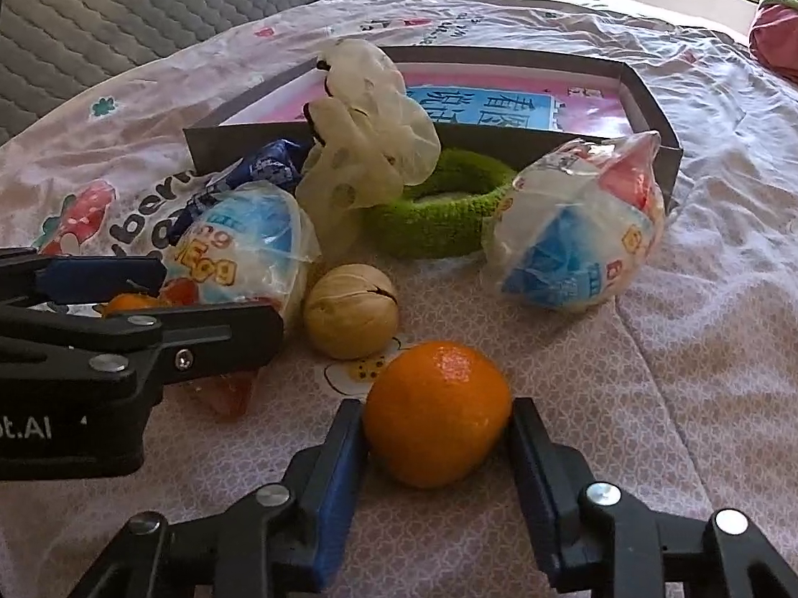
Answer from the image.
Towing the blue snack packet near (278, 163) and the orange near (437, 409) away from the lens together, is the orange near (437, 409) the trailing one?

yes

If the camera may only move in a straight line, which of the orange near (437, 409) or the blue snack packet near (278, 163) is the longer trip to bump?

the blue snack packet

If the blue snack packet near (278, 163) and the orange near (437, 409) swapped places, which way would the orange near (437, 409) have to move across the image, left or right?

left

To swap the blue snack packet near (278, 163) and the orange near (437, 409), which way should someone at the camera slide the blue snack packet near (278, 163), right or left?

right

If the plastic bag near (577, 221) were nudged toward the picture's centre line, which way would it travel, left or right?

left

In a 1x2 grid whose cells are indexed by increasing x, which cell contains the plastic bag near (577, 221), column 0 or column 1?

column 1

